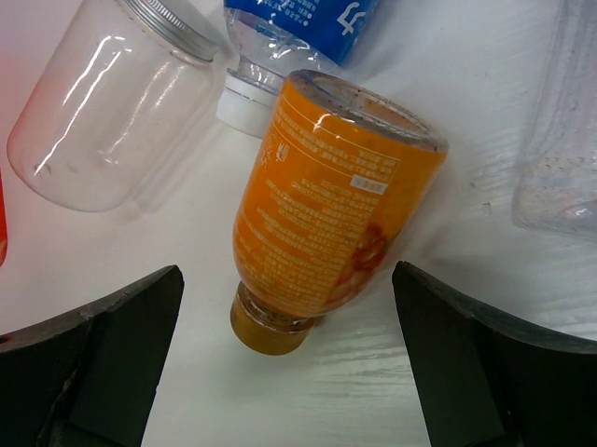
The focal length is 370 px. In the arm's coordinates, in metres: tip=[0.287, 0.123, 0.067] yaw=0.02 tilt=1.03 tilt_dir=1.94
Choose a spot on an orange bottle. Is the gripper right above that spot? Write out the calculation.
Orange bottle: at (326, 214)
Going straight down, the gripper lands at: (287, 273)
Error right in the picture ~ 0.028 m
Error up in the picture ~ 0.021 m
Picture right, in the arm's axes = (cos(yaw), sin(yaw)) = (cos(0.02), sin(0.02)) = (1.000, 0.020)
Picture up, in the arm's axes = (-sin(yaw), cos(yaw)) = (-0.020, 1.000)
Move = error right * picture right + error up * picture up = 0.028 * (1.000, 0.020) + 0.021 * (-0.020, 1.000) = (0.028, 0.022) m
Goal = tip + move = (0.287, 0.123) + (0.028, 0.022) = (0.315, 0.145) m
Length of the move = sqrt(0.028**2 + 0.022**2) = 0.036 m
Lined up (within 0.02 m)? 0.036 >= 0.02, so no
